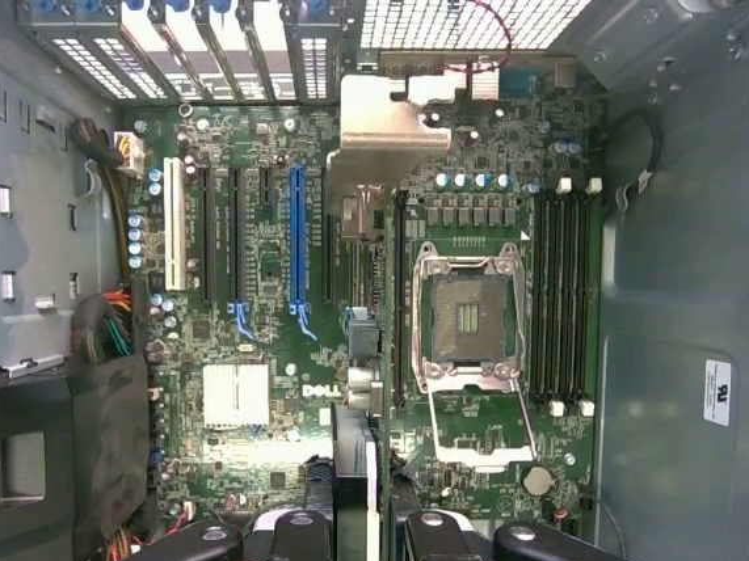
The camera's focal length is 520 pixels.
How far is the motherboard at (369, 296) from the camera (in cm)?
35.2
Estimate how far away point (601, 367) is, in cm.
34.9
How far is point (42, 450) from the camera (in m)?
0.229
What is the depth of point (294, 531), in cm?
9.9
